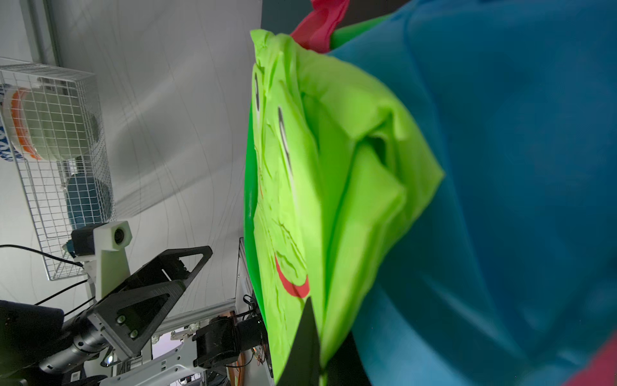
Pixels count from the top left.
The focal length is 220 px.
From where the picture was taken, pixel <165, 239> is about 66cm away.
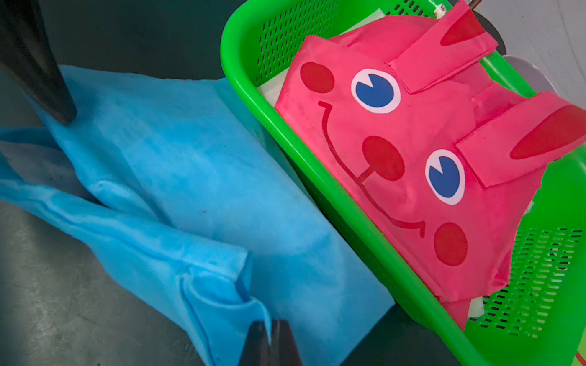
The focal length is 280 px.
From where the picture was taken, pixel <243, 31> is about 25cm away.
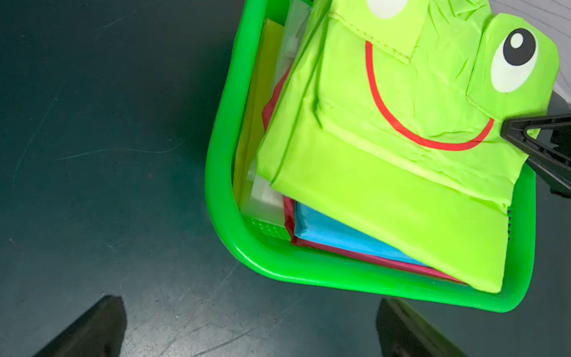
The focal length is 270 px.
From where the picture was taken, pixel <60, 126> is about 19cm away.
